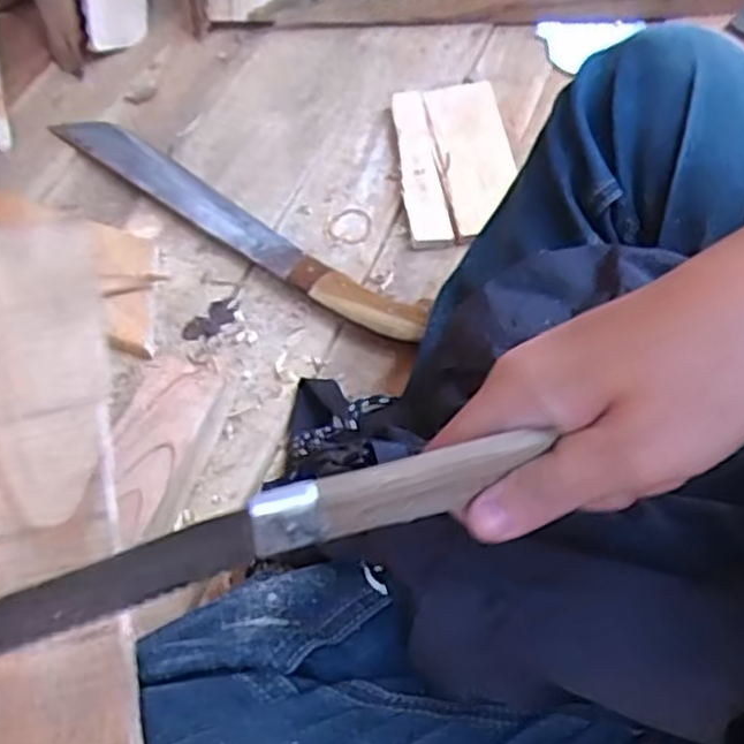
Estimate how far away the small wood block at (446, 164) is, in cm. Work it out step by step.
Opposite edges: (445, 86), (467, 242)
True size ≈ 13.7 cm
Apparent size = √((467 - 445)² + (242 - 86)²) = 158 px
Focal length ≈ 790 px
Depth = focal length · true size / apparent size = 790 · 13.7 / 158 = 68.5 cm
